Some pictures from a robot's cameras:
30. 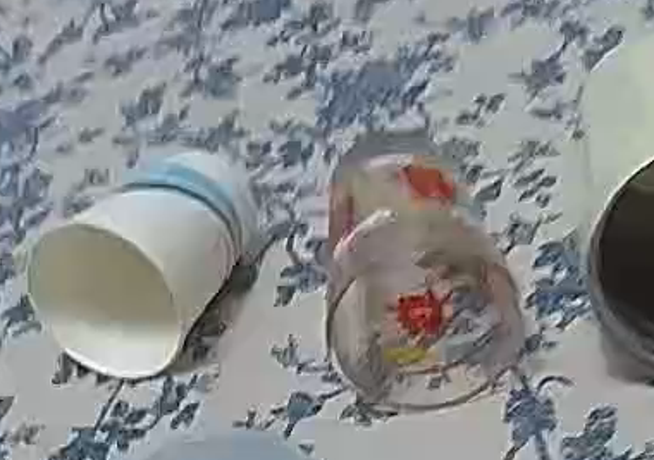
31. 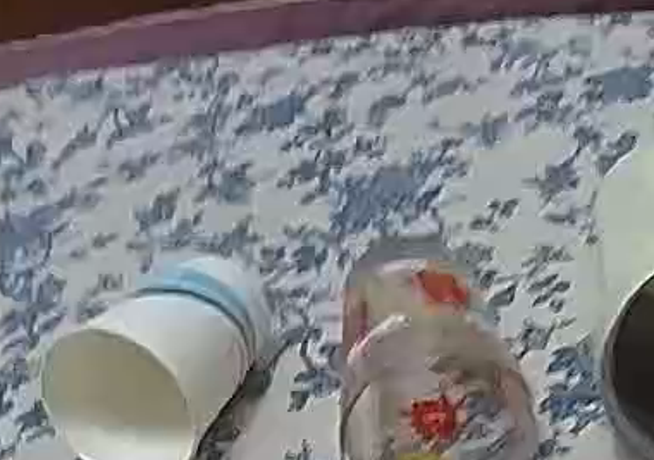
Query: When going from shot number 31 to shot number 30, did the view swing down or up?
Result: down
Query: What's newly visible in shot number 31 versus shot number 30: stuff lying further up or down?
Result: up
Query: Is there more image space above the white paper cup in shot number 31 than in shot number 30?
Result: yes
